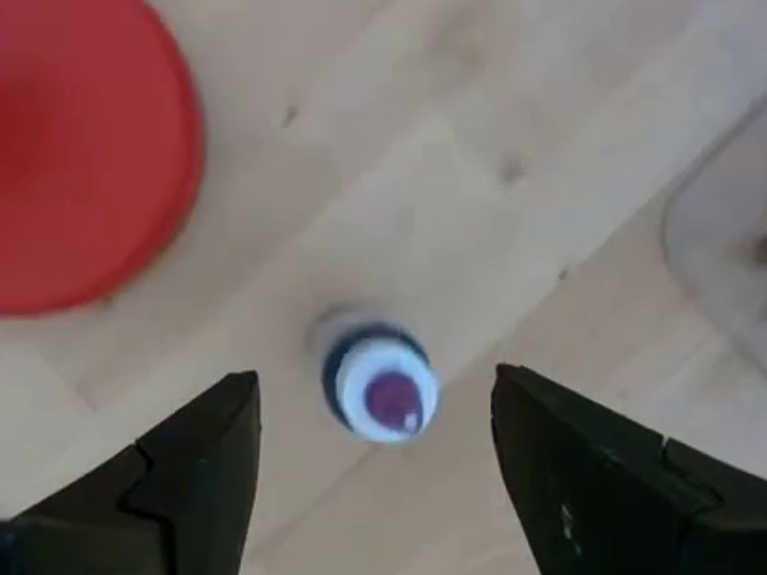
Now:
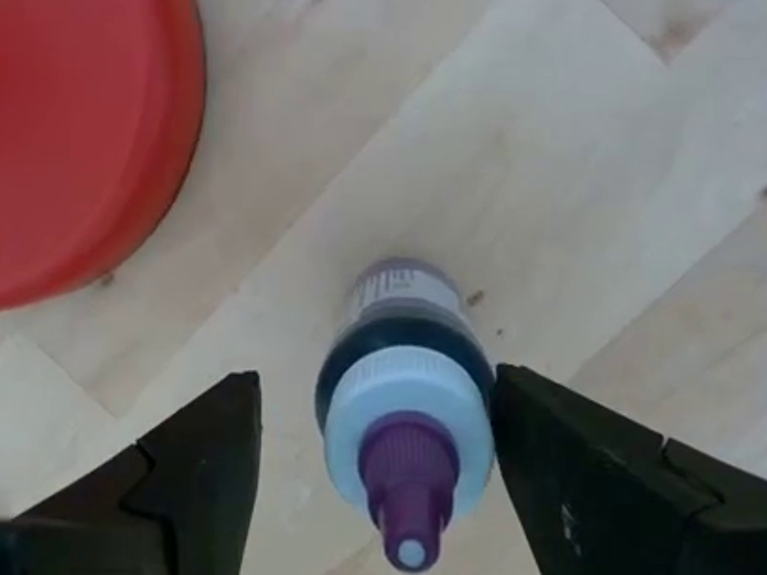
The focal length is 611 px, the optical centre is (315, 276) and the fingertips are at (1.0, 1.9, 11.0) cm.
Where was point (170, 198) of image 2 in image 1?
[169, 245]
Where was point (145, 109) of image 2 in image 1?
[167, 179]
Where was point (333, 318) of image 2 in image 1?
[289, 345]
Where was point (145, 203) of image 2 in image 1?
[151, 246]
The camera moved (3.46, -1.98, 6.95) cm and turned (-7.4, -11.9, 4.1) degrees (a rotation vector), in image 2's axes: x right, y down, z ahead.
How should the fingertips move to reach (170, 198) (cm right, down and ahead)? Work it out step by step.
Same point in image 1: (169, 245)
Lens distortion: small
With the camera's turn undone = (169, 245) rotated by (7.4, 11.9, -4.1) degrees = (293, 173)
Parallax in x = 293 - 170 = 123 px
Pixels from centre = 293 - 315 = -22 px
Depth = (focal length * move right - pixels from centre * move ahead) / parallax = (611 * 3.46 - (-22) * 6.95) / 123 = (2114.06 - (-152.9)) / 123 = 2266.96 / 123 = 18.4 cm
Right of the camera = (x - centre x) * depth / focal length = (170 - 315) * 18.4 / 611 = -4.4 cm
Down from the camera = (y - centre y) * depth / focal length = (198 - 276) * 18.4 / 611 = -2.3 cm
Offset = (right, down, depth) - fingertips = (-4.4, -2.3, 18.4) - (1.0, 1.9, 11.0) = (-5.4, -4.2, 7.4) cm
Would closing now pinch that exact spot? no
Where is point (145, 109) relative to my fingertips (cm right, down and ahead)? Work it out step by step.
Same point in image 1: (167, 179)
Lens distortion: small
With the camera's turn undone = (167, 179) rotated by (7.4, 11.9, -4.1) degrees = (285, 106)
Parallax in x = 285 - 145 = 140 px
Pixels from centre = 285 - 315 = -30 px
Depth = (focal length * move right - pixels from centre * move ahead) / parallax = (611 * 3.46 - (-30) * 6.95) / 140 = (2114.06 - (-208.5)) / 140 = 2322.56 / 140 = 16.6 cm
Right of the camera = (x - centre x) * depth / focal length = (145 - 315) * 16.6 / 611 = -4.6 cm
Down from the camera = (y - centre y) * depth / focal length = (109 - 276) * 16.6 / 611 = -4.5 cm
Offset = (right, down, depth) - fingertips = (-4.6, -4.5, 16.6) - (1.0, 1.9, 11.0) = (-5.6, -6.4, 5.6) cm
Would closing now pinch that exact spot? no
